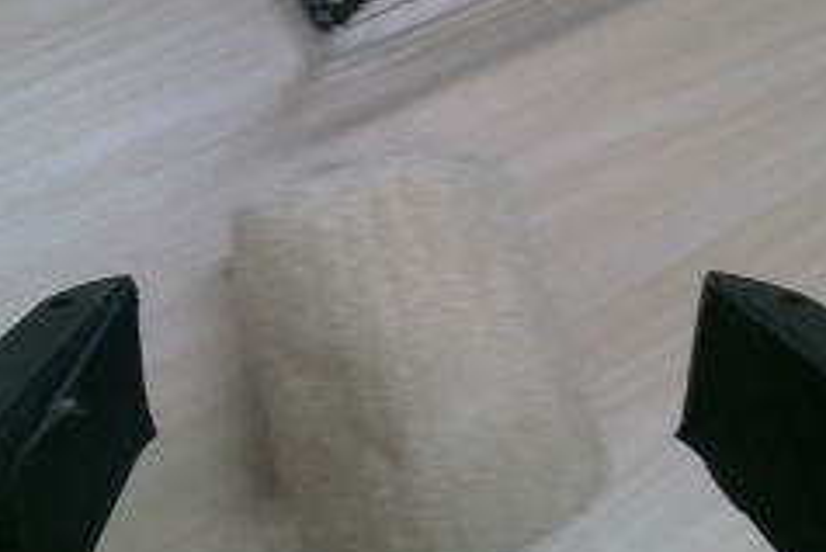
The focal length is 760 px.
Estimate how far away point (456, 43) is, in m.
0.21
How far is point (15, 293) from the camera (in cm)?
17.3
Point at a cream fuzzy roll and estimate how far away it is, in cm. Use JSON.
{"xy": [439, 449], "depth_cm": 13.2}
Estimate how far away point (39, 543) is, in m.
0.07
